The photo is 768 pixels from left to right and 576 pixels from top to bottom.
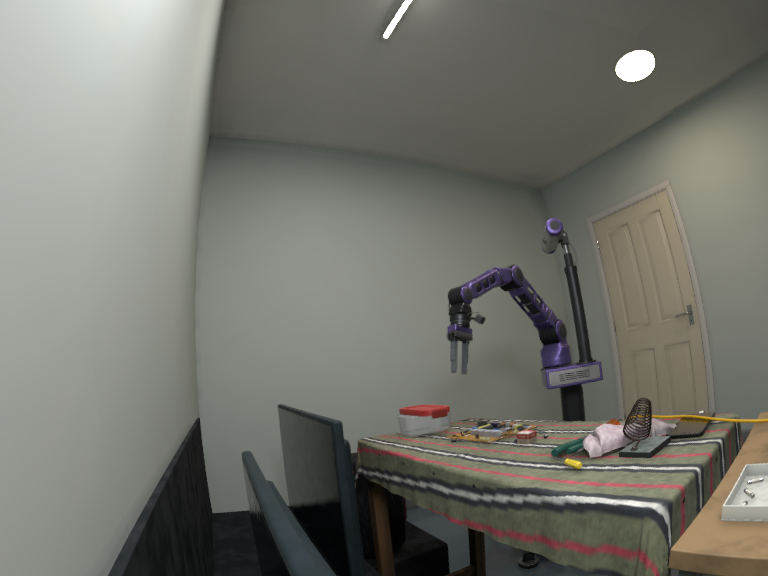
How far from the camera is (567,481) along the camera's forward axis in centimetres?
43.6

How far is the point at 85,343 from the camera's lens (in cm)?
25.2

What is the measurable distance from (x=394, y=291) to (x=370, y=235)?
0.417 meters

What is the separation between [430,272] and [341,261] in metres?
0.673

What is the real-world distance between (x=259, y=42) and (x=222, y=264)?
4.153ft

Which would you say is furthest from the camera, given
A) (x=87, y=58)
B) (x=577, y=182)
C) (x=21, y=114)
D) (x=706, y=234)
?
(x=577, y=182)

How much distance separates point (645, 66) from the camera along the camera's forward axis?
1.682 meters

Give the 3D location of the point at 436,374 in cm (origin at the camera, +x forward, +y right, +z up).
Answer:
(250.5, 35.9, -59.2)

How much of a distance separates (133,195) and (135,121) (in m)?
0.101

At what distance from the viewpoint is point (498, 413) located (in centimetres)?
264.9

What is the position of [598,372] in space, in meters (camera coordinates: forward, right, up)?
(1.312, 0.861, -0.339)

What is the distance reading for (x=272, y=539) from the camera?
289 millimetres

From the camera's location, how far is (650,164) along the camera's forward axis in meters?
2.396

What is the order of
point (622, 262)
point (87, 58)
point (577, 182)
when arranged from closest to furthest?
point (87, 58)
point (622, 262)
point (577, 182)

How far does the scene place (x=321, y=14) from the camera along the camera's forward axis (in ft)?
4.714

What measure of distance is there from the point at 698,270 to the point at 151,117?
311.8cm

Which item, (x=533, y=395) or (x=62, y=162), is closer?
(x=62, y=162)

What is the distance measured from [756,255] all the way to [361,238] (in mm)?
2813

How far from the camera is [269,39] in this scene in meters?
1.538

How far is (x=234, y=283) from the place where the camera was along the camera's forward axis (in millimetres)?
2082

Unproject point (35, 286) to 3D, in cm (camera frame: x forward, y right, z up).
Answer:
(16.2, -21.6, 0.1)

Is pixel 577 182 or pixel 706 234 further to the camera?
pixel 577 182

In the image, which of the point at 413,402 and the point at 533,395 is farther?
the point at 533,395
